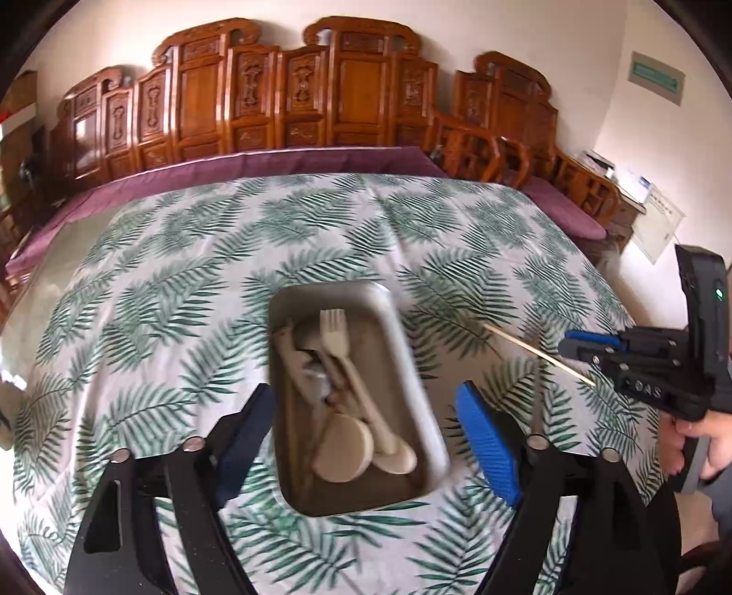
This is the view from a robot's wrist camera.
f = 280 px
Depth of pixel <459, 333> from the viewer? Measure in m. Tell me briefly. Pixel <459, 333> lies at roughly 0.326 metres from the camera.
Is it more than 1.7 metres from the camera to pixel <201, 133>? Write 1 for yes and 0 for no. 0
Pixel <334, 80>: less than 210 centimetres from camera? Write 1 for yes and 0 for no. 1
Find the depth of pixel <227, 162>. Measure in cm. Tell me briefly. Pixel <227, 162> has a depth from the camera of 92.0 centimetres.
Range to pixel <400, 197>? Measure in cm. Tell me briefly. Along the camera's viewing axis, pixel <400, 197> is 55.3 centimetres out.
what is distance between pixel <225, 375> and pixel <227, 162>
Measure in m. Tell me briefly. Going straight from pixel <225, 375> to pixel <227, 162> covers 0.986 metres.
